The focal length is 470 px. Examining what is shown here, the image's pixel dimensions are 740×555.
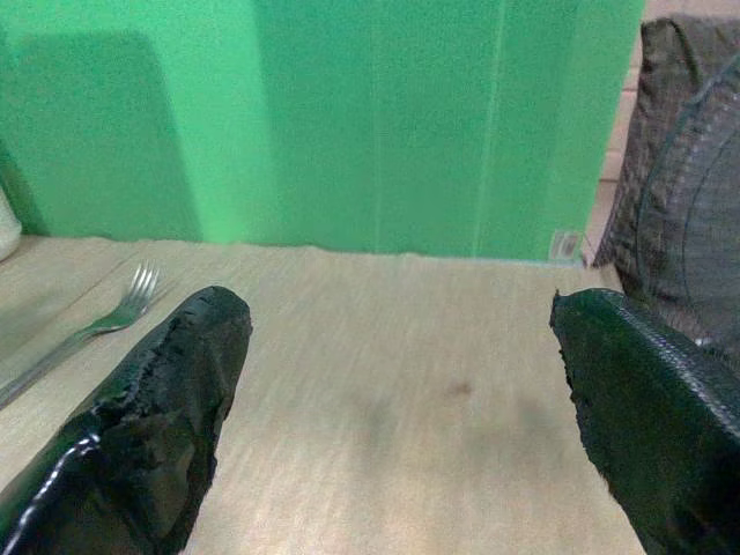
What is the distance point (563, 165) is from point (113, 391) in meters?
0.344

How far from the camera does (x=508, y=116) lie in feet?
1.083

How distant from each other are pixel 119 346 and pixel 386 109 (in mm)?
244

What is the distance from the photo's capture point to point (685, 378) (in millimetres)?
64

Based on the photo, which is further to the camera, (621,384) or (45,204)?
(45,204)

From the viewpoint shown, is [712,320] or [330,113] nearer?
[330,113]

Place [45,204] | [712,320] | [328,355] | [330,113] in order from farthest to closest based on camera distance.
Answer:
[712,320] → [45,204] → [330,113] → [328,355]

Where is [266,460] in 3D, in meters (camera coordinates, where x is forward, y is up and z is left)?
(0.225, -0.088, 0.047)

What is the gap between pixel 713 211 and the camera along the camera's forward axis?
45.4cm

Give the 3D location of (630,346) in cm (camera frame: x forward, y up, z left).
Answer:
(7.4, -1.1, -4.2)

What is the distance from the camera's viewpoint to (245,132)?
0.370 m

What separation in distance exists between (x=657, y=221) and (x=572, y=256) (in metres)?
0.183

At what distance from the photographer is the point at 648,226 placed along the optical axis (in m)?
0.492

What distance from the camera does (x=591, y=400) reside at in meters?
0.084

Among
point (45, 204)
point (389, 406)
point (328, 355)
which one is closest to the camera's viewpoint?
point (389, 406)

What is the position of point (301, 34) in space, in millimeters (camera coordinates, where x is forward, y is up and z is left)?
(328, 170, 44)

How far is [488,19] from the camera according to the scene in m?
0.302

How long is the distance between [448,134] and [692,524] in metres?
0.314

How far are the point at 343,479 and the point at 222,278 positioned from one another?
210mm

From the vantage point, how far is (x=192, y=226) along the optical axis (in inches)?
16.62

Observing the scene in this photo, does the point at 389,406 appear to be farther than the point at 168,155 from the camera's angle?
No

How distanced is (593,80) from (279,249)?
0.890ft

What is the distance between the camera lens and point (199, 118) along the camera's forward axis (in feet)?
1.218
